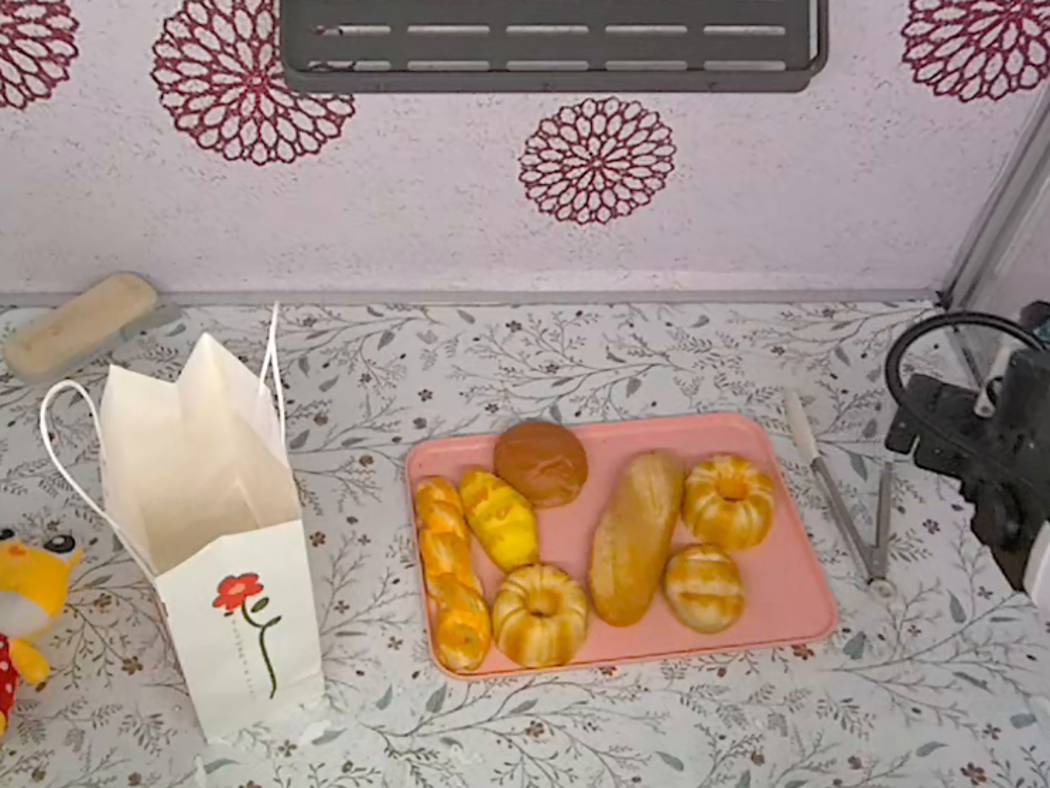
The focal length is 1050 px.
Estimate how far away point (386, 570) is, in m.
1.011
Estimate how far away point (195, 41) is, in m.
1.028
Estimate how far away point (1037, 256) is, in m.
1.158
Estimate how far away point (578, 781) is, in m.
0.887
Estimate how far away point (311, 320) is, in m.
1.223
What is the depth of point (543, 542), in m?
1.019
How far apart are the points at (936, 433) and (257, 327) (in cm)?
72.2
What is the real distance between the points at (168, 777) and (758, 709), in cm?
51.4
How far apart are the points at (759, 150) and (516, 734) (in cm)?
66.9
